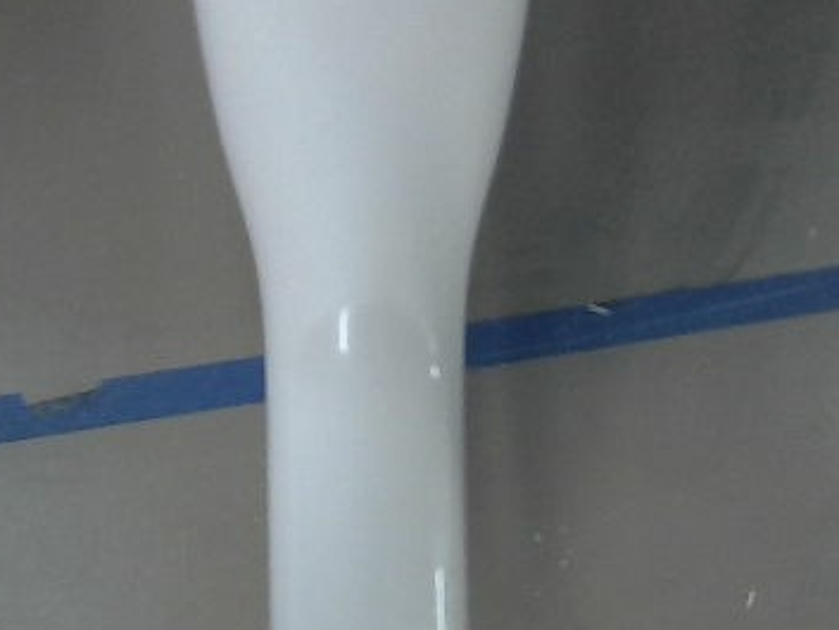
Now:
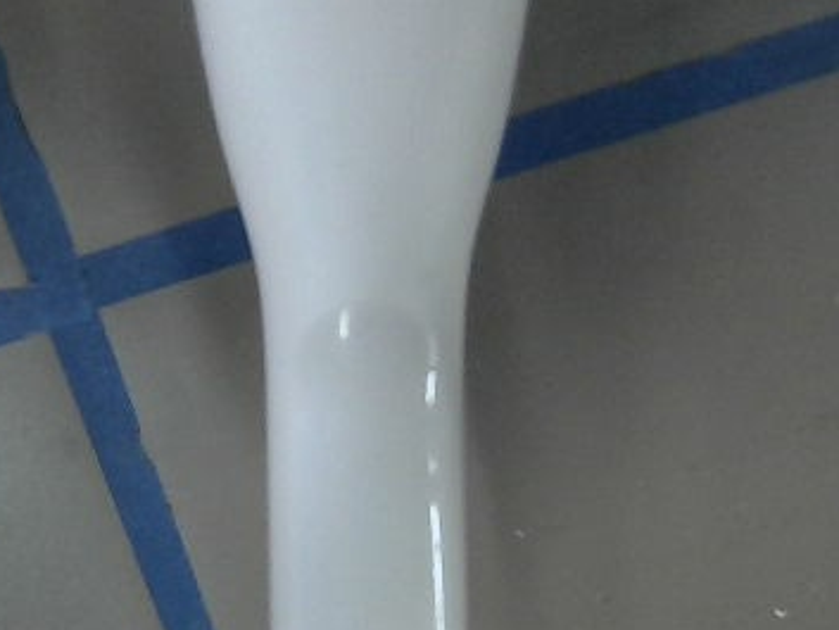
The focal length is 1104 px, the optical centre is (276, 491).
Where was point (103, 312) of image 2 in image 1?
out of view
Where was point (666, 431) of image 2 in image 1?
out of view
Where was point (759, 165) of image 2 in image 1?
hidden
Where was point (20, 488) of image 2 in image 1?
out of view
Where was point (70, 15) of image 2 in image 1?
out of view
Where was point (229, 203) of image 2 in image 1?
out of view
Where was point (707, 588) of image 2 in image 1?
out of view
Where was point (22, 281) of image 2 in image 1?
out of view
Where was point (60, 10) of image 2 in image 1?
out of view
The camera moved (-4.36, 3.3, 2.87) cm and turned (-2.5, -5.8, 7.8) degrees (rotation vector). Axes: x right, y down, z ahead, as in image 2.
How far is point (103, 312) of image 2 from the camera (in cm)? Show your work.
Same point in image 1: out of view, so can't triangulate
Depth ≈ 20.1 cm
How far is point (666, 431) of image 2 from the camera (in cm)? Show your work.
Same point in image 1: out of view, so can't triangulate
Depth ≈ 22.2 cm
